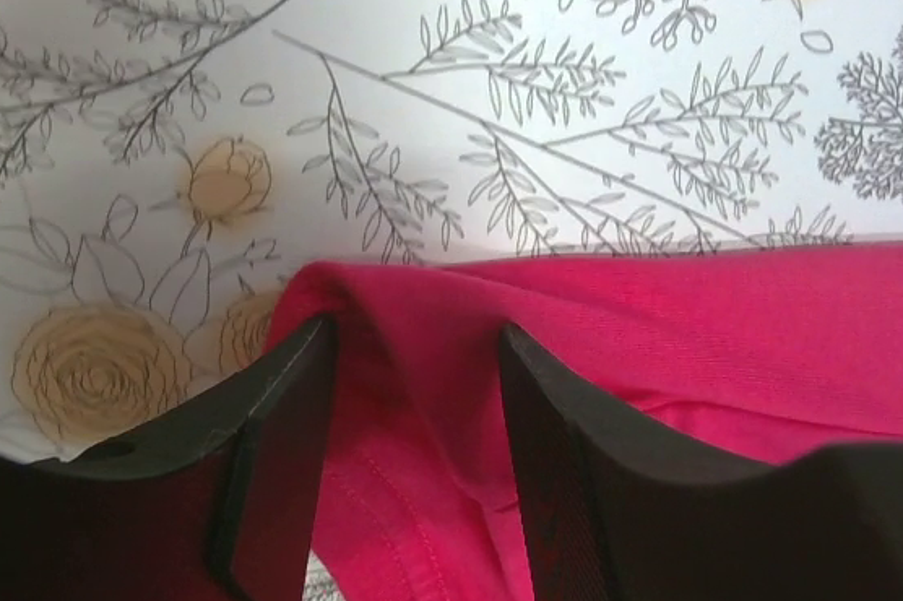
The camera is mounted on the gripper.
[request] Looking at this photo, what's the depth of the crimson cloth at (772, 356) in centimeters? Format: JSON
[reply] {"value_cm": 17}
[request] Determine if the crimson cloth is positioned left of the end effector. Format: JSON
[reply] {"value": false}
